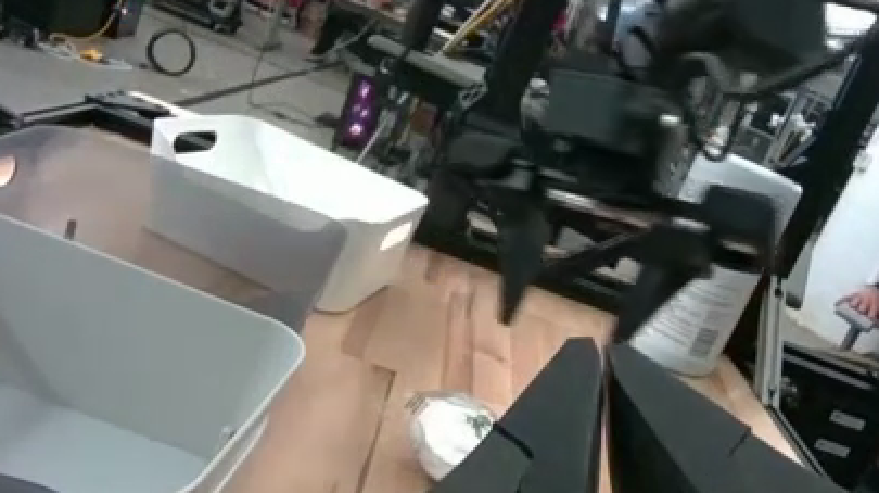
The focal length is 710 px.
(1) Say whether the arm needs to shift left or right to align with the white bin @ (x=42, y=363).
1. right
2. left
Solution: 2. left
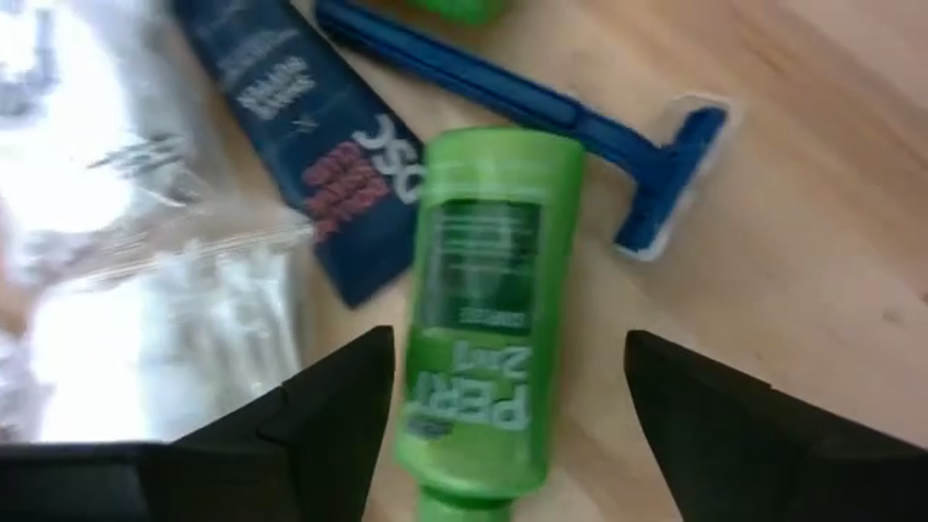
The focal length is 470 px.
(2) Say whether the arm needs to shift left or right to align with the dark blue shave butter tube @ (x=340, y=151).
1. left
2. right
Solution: 1. left
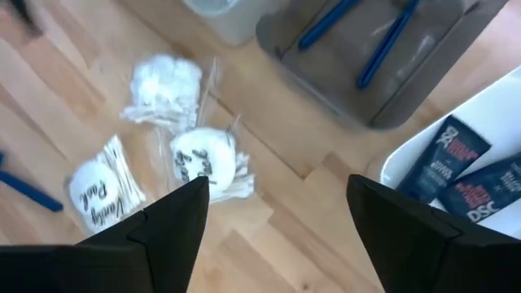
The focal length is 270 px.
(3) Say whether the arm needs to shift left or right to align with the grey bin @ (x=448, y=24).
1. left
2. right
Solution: 2. right
